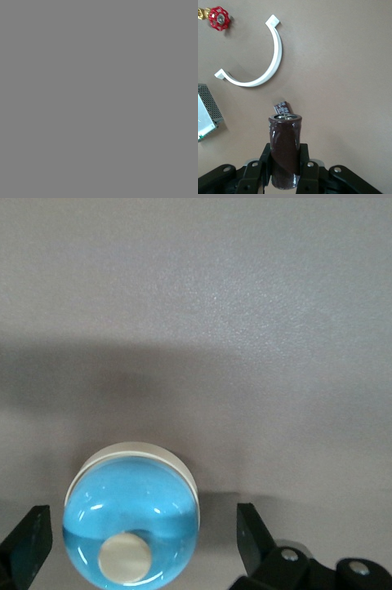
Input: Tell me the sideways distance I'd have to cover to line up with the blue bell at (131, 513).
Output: 2 millimeters to the left
